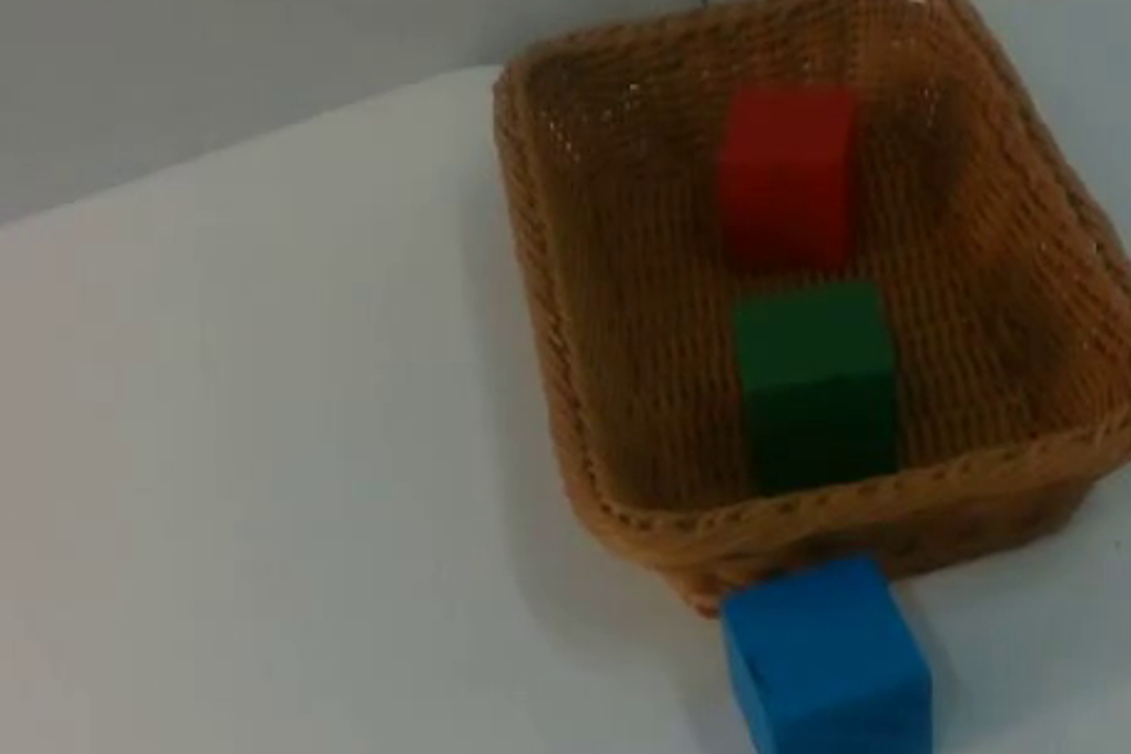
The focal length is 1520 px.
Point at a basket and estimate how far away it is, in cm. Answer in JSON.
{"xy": [1042, 368], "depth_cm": 53.7}
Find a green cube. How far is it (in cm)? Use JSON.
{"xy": [817, 355], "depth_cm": 49.3}
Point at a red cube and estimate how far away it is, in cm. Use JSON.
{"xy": [785, 177], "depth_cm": 56.8}
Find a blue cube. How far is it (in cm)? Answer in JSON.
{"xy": [822, 653], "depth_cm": 43.4}
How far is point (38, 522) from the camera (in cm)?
57.1
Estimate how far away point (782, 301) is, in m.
0.51
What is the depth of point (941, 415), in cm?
54.3
